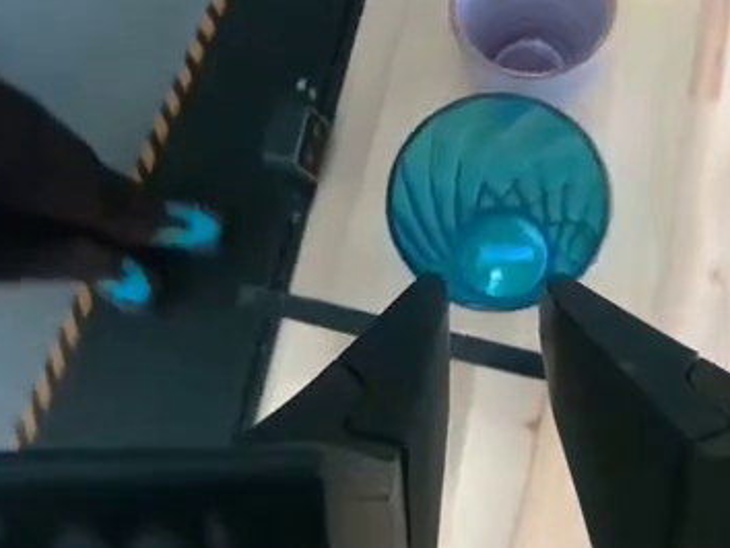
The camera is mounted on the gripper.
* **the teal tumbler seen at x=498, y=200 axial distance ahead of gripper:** 7 in
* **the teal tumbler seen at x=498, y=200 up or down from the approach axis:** down
